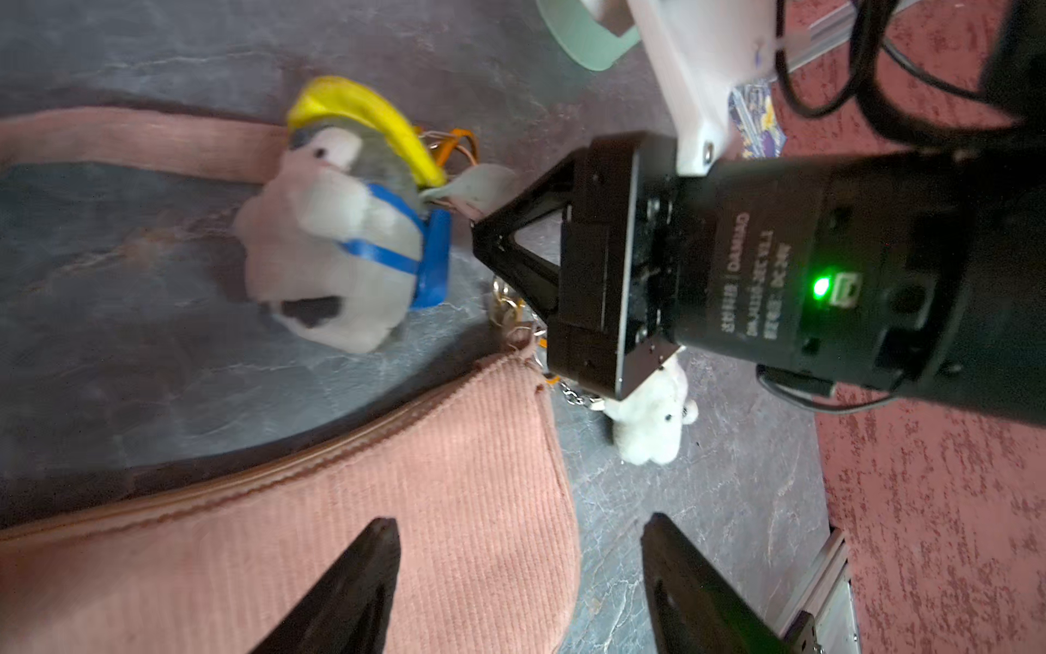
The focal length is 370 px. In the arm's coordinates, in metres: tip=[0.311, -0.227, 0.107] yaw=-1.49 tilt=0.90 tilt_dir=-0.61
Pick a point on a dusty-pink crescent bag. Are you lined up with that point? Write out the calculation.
Dusty-pink crescent bag: pixel (396, 486)
Spot straight below the gripper: (402, 480)
Offset right in the image ≈ -0.002 m
Offset up in the image ≈ -0.002 m
Image right, in the arm's axes = (cos(yaw), sin(yaw)) = (cos(-1.49), sin(-1.49)) = (0.081, -0.997)
Image up, in the arm's axes = (-sin(yaw), cos(yaw)) = (0.997, 0.081)
Move = offset right * image right + offset up * image up = -0.002 * (0.081, -0.997) + (-0.002) * (0.997, 0.081) = (-0.002, 0.002) m
Goal = tip + move = (0.311, -0.227) + (-0.002, 0.002) = (0.309, -0.225) m
Length of the move = sqrt((-0.002)^2 + 0.002^2) = 0.003 m
Lined up (within 0.02 m)? 0.003 < 0.02, so yes
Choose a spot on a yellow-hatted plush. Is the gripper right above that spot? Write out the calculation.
Yellow-hatted plush: pixel (333, 227)
Spot straight below the gripper: (402, 480)
Offset right in the image ≈ -0.042 m
Offset up in the image ≈ 0.080 m
Image right, in the arm's axes = (cos(yaw), sin(yaw)) = (cos(-1.49), sin(-1.49)) = (0.081, -0.997)
Image up, in the arm's axes = (-sin(yaw), cos(yaw)) = (0.997, 0.081)
Move = offset right * image right + offset up * image up = -0.042 * (0.081, -0.997) + 0.080 * (0.997, 0.081) = (0.076, 0.048) m
Goal = tip + move = (0.311, -0.227) + (0.076, 0.048) = (0.387, -0.179) m
Length of the move = sqrt(0.076^2 + 0.048^2) = 0.090 m
Lined up (within 0.02 m)? 0.090 >= 0.02, so no
